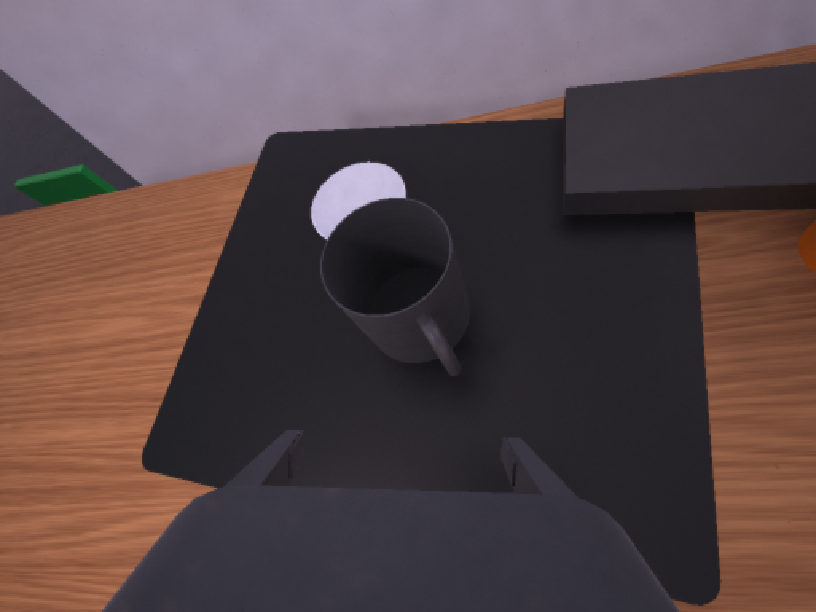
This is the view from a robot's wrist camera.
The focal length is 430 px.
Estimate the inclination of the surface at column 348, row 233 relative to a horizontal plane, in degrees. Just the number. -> 90
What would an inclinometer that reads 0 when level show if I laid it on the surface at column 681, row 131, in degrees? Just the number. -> 0
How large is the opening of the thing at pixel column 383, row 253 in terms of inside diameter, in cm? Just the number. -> 8.8
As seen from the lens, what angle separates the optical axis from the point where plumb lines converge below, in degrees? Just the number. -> 28
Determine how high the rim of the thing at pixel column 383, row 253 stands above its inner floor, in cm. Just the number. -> 9.9
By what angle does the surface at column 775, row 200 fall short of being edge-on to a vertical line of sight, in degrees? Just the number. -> 0
